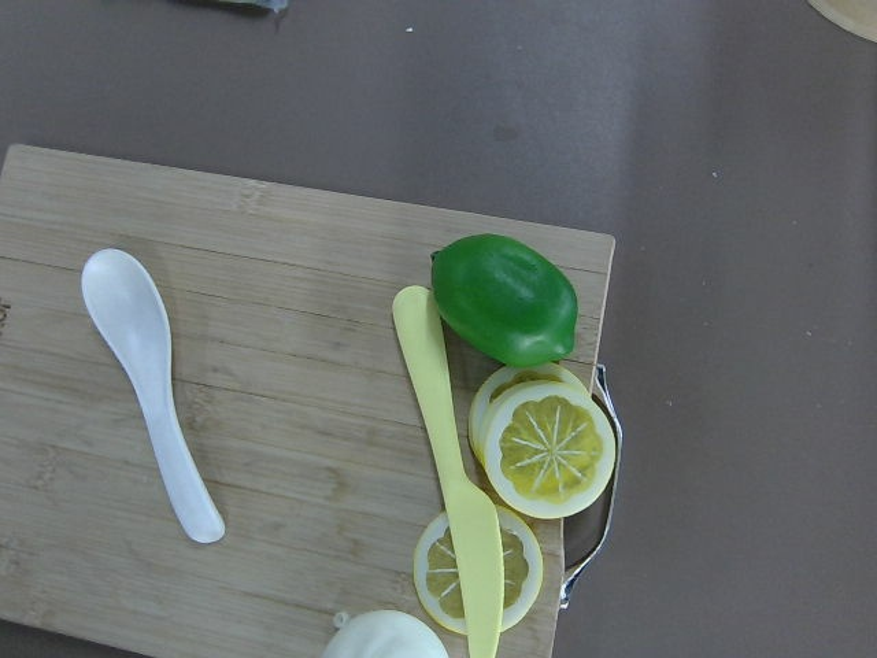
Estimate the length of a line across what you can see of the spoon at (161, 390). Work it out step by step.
Real size ≈ 14.9 cm
Edge pixels: (101, 251), (223, 534)
Size in the image = √((223 − 101)² + (534 − 251)²) = 308 px
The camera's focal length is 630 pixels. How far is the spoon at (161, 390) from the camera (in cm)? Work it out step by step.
Depth = focal length × real size ÷ size in the image = 630 × 14.9 ÷ 308 = 30.5 cm
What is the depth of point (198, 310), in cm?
32.3
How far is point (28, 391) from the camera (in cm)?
32.4
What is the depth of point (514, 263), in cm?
26.7
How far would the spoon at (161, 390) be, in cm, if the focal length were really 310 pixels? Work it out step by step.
Depth = focal length × real size ÷ size in the image = 310 × 14.9 ÷ 308 = 15.0 cm
